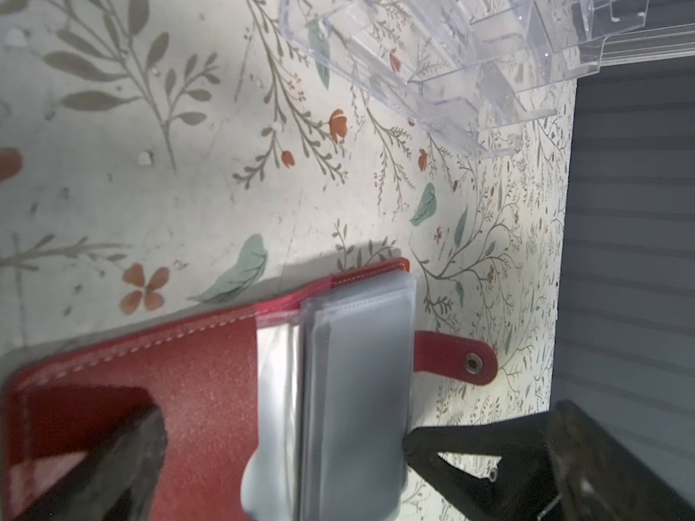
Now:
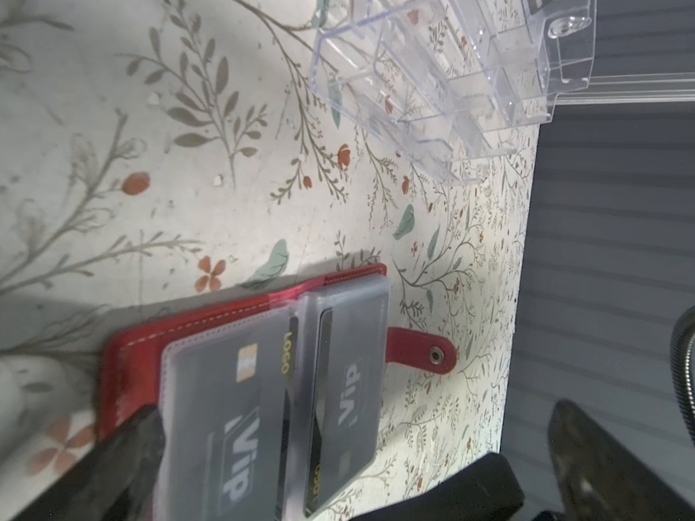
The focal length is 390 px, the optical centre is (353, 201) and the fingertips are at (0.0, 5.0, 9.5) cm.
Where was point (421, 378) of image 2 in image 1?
[454, 383]
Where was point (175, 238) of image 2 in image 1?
[78, 242]
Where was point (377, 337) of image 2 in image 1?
[405, 346]
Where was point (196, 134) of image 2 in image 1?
[101, 92]
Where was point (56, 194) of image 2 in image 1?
out of view
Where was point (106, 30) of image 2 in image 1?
out of view
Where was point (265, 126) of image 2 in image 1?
[216, 84]
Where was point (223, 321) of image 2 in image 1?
[177, 344]
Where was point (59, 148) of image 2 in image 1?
out of view
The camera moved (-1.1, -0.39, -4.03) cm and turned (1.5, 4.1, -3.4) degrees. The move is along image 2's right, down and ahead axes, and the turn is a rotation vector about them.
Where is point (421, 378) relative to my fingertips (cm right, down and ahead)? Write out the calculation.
Match in image 1: (454, 383)
Lens distortion: small
With the camera's turn undone = (454, 383) rotated by (-1.5, -4.1, 3.4) degrees = (415, 398)
Shift in y = 398 - 378 = 20 px
Pixels from centre = 398 - 201 = 197 px
Depth = (focal length × move down - pixels from centre × move ahead) / shift = (390 × (-0.39) - 197 × (-4.03)) / 20 = (-152.1 - (-793.91)) / 20 = 641.81 / 20 = 32.1 cm
Right of the camera ≈ 5.6 cm
Down from the camera ≈ 13.7 cm
From the fingertips = (right, down, depth) - fingertips = (5.6, 13.7, 32.1) - (0.0, 5.0, 9.5) = (5.6, 8.7, 22.6) cm
Between the fingers? no
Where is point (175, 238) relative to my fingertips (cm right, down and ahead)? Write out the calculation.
Match in image 1: (78, 242)
Lens distortion: small
With the camera's turn undone = (78, 242) rotated by (-1.5, -4.1, 3.4) degrees = (31, 237)
Shift in x = 31 - 175 = -144 px
Pixels from centre = 31 - 353 = -322 px
Depth = (focal length × move right - pixels from centre × move ahead) / shift = (390 × (-1.1) - (-322) × (-4.03)) / (-144) = (-429 - 1297.66) / (-144) = -1726.66 / (-144) = 12.0 cm
Right of the camera = (x - centre x) × depth / focal length = (175 - 353) × 12.0 / 390 = -5.5 cm
Down from the camera = (y - centre y) × depth / focal length = (238 - 201) × 12.0 / 390 = 1.1 cm
From the fingertips = (right, down, depth) - fingertips = (-5.5, 1.1, 12.0) - (0.0, 5.0, 9.5) = (-5.5, -3.9, 2.5) cm
Between the fingers? no
